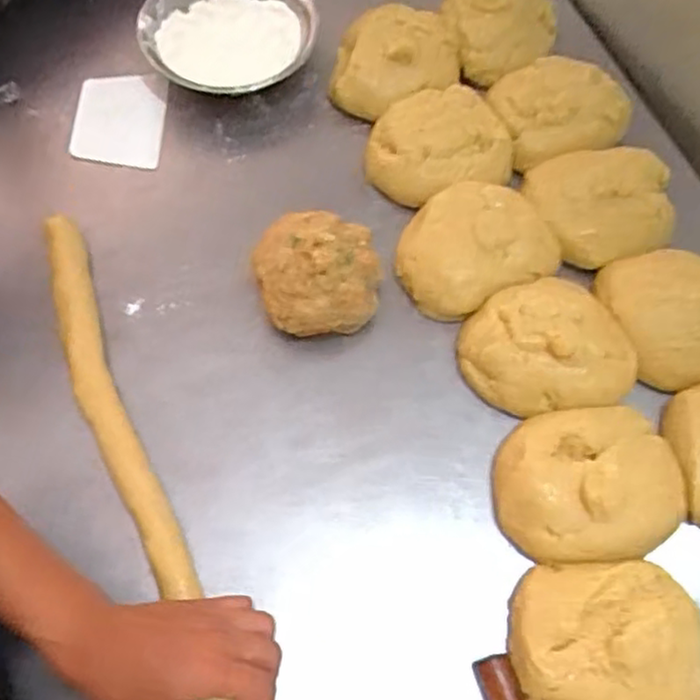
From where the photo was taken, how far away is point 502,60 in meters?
0.765

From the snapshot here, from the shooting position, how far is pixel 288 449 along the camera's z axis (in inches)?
23.96

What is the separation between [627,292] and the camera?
2.048 ft

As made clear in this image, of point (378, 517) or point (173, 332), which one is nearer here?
point (378, 517)

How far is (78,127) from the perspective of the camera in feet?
2.384

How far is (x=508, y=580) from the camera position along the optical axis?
1.879ft

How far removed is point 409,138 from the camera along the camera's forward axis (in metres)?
0.694

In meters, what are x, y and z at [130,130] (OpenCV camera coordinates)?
(-0.238, -0.237, 0.734)

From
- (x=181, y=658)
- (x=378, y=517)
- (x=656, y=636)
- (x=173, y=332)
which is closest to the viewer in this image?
(x=181, y=658)

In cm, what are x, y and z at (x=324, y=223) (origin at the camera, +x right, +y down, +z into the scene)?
(-2.3, -11.4, 62.3)

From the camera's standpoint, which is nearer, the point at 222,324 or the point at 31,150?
the point at 222,324

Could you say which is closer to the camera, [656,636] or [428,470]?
[656,636]

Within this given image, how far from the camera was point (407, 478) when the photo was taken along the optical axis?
0.600m

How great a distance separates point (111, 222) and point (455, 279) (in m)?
0.353

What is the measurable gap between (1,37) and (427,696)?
789 mm

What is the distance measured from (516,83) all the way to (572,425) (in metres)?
0.378

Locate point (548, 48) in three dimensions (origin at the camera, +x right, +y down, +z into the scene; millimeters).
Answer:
(223, -340, 792)

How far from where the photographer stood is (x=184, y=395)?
2.067ft

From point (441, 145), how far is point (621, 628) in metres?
0.462

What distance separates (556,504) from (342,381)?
0.704ft

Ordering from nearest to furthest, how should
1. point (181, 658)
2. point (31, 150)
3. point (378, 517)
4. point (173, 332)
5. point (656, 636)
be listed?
point (181, 658)
point (656, 636)
point (378, 517)
point (173, 332)
point (31, 150)

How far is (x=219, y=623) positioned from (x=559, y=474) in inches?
11.43

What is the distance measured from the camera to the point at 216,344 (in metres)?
0.650
